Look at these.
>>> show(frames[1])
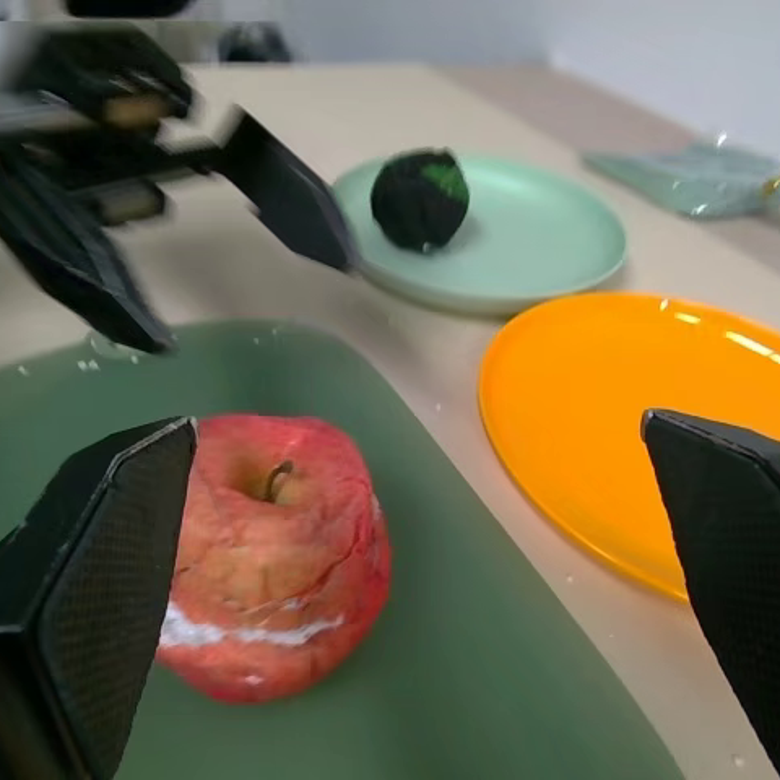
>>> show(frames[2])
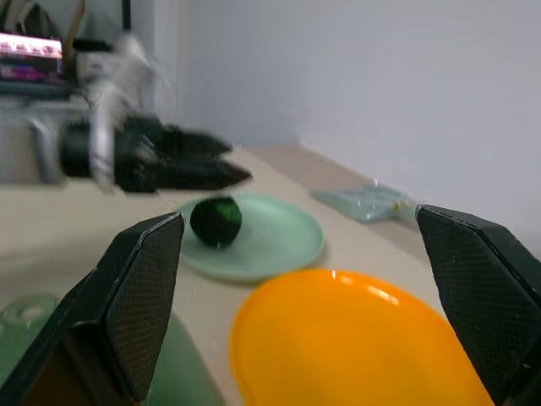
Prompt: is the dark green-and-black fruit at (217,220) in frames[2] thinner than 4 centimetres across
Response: nope

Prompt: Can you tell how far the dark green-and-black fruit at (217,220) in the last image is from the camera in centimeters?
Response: 38.1

